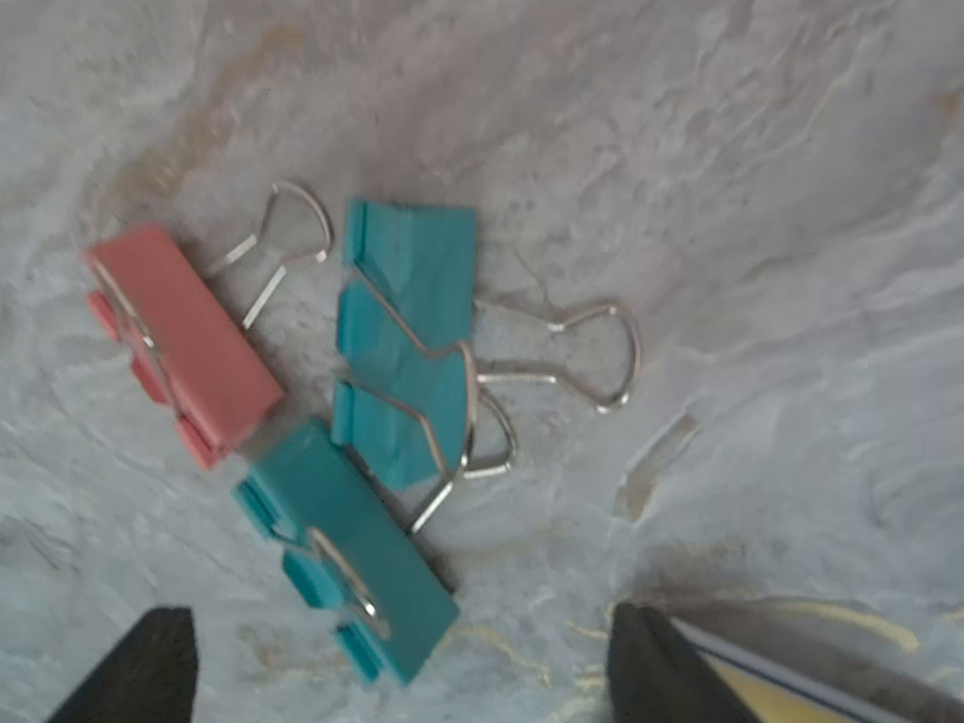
[request] Is a 4.1 centimeters forward movement of the gripper going to overshoot the pink binder clip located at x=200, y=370 with the fingertips? Reply YES or NO.
[reply] NO
[request] Can you tell me which way the gripper should slide sideways to avoid the pink binder clip?
[reply] Right
